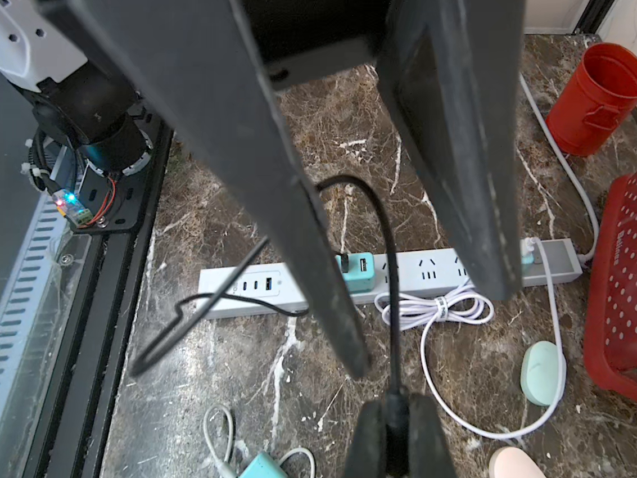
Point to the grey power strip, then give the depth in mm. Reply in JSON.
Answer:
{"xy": [419, 271], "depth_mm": 413}

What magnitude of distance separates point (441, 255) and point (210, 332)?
261 mm

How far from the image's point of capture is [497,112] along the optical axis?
68 mm

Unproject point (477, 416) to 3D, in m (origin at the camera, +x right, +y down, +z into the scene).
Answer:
(0.165, 0.171, 0.379)

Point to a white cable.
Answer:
(466,426)

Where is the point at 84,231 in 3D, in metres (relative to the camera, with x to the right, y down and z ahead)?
(-0.257, -0.012, 0.493)

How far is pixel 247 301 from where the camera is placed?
0.417 metres

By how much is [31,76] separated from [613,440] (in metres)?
0.635

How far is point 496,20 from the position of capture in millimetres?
63

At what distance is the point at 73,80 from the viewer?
0.396m

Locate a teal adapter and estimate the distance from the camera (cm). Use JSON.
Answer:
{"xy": [359, 271], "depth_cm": 37.0}

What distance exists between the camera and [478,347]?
0.404m

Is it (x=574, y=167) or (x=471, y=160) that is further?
(x=574, y=167)

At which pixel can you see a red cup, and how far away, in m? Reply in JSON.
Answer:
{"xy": [599, 98], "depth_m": 0.407}

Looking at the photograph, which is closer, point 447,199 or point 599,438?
point 447,199

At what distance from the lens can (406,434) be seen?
84 millimetres

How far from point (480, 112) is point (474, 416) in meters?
0.390

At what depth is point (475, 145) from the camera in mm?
71

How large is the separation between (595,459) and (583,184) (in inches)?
12.66

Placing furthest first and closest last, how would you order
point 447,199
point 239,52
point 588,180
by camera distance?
point 588,180 → point 447,199 → point 239,52

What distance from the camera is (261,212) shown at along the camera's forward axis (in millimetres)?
68
